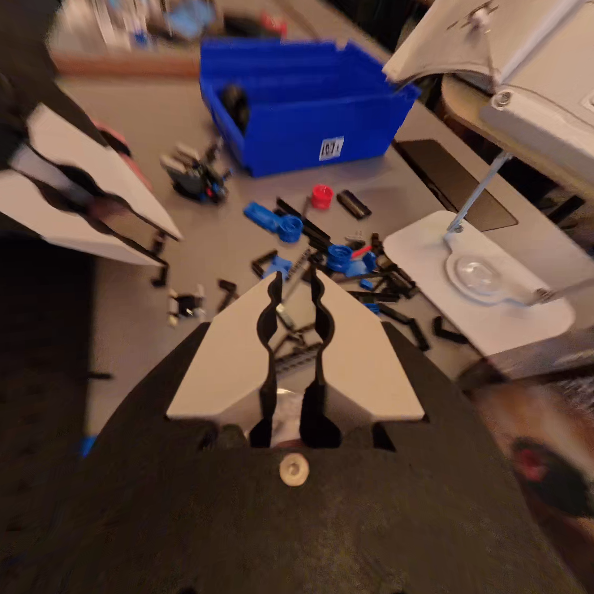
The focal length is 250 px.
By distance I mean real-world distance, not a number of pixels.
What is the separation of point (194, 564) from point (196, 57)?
74.5 centimetres

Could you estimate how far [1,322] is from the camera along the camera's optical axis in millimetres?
218

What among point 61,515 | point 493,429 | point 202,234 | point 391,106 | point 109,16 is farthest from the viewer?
point 109,16

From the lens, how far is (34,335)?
8.52 inches

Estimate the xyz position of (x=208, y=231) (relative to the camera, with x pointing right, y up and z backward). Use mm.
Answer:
(-116, 85, -326)

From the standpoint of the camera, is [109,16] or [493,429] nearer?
[493,429]

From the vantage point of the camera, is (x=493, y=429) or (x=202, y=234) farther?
(x=202, y=234)

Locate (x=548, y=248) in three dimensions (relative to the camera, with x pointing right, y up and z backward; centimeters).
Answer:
(39.3, 7.5, -39.0)

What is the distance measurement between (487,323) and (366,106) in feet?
1.116

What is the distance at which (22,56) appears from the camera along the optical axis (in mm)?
1018

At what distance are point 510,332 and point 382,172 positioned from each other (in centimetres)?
31.8

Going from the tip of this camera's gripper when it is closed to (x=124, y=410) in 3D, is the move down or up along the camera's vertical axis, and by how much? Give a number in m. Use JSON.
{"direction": "down", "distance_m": 0.044}

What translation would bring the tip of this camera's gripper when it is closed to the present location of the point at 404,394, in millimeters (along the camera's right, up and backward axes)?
(29, -42, 84)

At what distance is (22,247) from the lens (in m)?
0.258

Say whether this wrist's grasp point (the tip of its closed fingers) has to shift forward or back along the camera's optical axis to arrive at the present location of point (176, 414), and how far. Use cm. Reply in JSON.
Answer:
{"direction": "back", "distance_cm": 8.9}

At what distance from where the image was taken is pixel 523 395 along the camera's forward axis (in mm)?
180

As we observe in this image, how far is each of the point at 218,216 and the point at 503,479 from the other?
35.9cm

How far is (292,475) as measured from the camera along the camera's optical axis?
52mm

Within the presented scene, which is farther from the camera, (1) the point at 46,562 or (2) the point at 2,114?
(2) the point at 2,114

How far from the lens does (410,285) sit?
31.2 cm

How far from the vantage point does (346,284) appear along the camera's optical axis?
1.019 feet

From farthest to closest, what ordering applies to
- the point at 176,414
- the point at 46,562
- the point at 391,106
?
the point at 391,106, the point at 176,414, the point at 46,562

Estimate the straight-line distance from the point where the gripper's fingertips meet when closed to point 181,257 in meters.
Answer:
0.206

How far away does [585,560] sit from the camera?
0.179 meters

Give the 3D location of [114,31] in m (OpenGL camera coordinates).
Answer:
(-0.386, 0.564, -0.529)

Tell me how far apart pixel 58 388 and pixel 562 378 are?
36.1cm

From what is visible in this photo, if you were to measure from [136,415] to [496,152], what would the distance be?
225.2cm
